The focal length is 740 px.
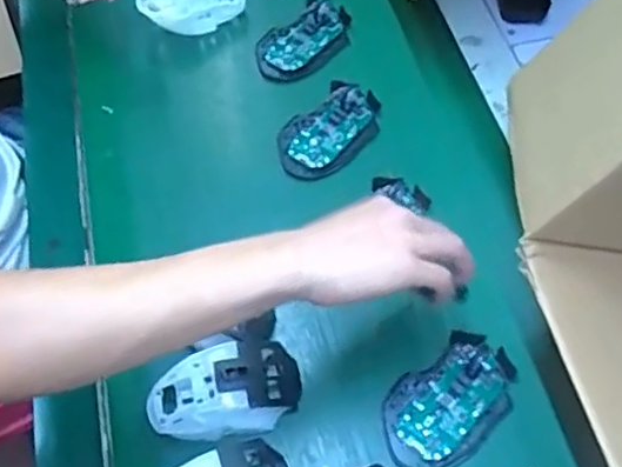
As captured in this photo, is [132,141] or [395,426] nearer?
[395,426]

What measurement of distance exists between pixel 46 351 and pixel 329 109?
15.44 inches

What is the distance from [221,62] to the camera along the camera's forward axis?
2.622 feet

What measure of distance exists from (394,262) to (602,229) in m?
0.205

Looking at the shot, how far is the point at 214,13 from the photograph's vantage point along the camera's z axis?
2.639 feet

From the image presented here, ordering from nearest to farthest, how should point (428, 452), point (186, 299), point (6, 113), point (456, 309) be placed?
1. point (186, 299)
2. point (428, 452)
3. point (456, 309)
4. point (6, 113)

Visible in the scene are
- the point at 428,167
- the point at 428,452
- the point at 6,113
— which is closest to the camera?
the point at 428,452

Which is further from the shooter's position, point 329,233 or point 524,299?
point 524,299

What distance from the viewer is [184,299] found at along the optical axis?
45.0 centimetres

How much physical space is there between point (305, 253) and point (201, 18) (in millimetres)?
426

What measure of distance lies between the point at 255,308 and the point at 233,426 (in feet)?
0.441

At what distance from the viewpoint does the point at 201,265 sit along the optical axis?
0.463 meters

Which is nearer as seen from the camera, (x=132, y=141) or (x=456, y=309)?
(x=456, y=309)

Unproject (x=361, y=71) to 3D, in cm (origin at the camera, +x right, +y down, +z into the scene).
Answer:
(5.2, -16.6, 74.9)

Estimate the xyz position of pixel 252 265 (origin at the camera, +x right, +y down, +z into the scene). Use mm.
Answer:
(-37, 20, 469)

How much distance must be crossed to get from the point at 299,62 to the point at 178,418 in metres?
0.390

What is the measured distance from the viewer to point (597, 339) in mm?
575

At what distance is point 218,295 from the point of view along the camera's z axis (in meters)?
0.456

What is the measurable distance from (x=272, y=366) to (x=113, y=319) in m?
0.182

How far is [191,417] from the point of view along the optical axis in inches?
21.87

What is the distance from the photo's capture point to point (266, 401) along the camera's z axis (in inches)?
22.31

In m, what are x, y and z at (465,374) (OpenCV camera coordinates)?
(0.120, 0.109, 0.575)

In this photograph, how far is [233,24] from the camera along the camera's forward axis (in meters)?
0.813
